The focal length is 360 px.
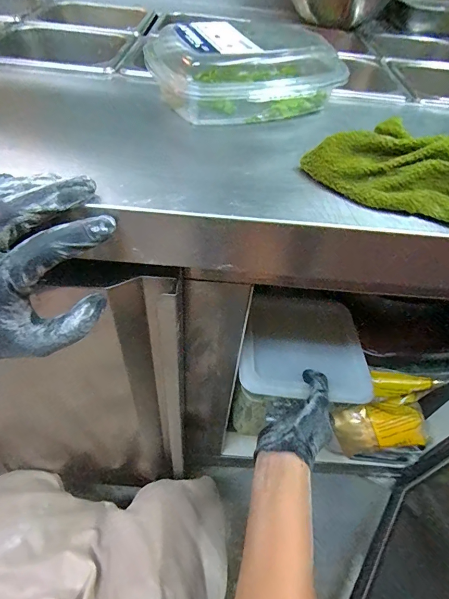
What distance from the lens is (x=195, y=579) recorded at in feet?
1.633

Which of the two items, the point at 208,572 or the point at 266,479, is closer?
the point at 266,479

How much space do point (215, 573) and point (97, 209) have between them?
0.544 meters

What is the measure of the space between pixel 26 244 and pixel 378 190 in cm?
24.2

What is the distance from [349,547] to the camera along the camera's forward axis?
30.86 inches

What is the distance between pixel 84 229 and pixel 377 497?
93.1cm

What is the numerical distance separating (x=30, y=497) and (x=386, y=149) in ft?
2.308

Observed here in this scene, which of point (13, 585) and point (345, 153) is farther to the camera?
point (13, 585)

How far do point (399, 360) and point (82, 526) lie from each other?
60.3 cm

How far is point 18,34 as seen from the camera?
50.0 cm

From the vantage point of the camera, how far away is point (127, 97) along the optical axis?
39.3cm

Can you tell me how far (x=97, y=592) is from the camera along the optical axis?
479 millimetres

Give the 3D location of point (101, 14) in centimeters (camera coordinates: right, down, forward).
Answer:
(-21.9, -50.8, 63.9)

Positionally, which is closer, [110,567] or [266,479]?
[266,479]

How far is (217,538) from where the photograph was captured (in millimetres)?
572

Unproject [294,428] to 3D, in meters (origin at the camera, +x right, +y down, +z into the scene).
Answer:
(0.080, 0.149, 0.413)

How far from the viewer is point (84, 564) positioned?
0.523m

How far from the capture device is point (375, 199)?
26.1cm

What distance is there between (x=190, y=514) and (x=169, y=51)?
0.632m

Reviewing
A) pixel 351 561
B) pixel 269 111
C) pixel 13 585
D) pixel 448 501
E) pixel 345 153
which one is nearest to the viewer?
pixel 345 153

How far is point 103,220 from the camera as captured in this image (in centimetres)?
24.2

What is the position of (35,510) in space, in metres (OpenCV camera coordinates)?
(-0.308, 0.344, 0.586)

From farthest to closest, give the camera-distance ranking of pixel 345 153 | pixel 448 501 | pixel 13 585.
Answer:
pixel 448 501
pixel 13 585
pixel 345 153
